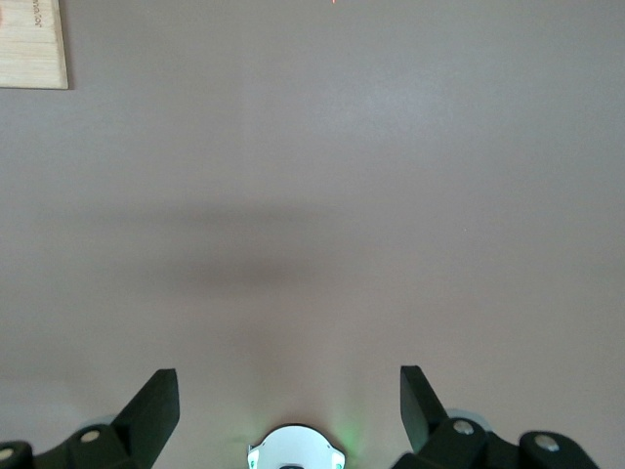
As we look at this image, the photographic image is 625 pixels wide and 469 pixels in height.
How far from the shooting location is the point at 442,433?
0.337ft

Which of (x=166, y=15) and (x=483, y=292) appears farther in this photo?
(x=483, y=292)

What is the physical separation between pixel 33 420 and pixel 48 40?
70.4 centimetres

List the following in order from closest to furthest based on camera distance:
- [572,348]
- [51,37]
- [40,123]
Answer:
[51,37] < [40,123] < [572,348]

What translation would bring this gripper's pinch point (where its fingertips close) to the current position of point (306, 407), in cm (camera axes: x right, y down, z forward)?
(-0.6, 26.9, 55.7)

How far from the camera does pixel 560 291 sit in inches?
25.62

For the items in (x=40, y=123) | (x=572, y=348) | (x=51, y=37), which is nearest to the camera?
(x=51, y=37)

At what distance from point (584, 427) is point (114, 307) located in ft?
2.976

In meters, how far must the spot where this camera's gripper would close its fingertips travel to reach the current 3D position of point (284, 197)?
0.481

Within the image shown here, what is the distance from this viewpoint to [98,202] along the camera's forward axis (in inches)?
25.12

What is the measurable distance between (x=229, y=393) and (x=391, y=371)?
30.9 centimetres

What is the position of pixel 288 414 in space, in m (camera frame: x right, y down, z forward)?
(-0.051, 0.344, 0.725)

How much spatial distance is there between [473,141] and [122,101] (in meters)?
0.561

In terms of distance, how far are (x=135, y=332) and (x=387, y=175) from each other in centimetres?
53.3

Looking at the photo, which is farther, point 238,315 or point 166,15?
point 238,315

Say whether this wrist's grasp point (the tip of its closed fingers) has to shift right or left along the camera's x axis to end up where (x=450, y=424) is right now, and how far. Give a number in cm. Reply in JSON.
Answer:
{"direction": "right", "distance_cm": 4.9}

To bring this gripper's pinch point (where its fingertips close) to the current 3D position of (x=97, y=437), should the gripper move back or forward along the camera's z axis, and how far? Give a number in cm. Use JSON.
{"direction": "back", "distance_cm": 6.1}

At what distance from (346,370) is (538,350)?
1.148ft

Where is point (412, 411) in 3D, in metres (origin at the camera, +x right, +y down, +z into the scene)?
(0.034, 0.062, 0.132)

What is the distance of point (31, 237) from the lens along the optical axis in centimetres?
65.6

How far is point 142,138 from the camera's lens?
0.611 metres

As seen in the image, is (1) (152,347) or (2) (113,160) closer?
(2) (113,160)

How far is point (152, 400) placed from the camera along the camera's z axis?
0.126 meters

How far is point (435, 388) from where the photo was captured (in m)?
0.702

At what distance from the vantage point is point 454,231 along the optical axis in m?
0.631

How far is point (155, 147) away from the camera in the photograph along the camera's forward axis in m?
0.613

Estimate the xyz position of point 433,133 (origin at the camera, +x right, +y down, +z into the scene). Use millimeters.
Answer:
(187, -162, 596)
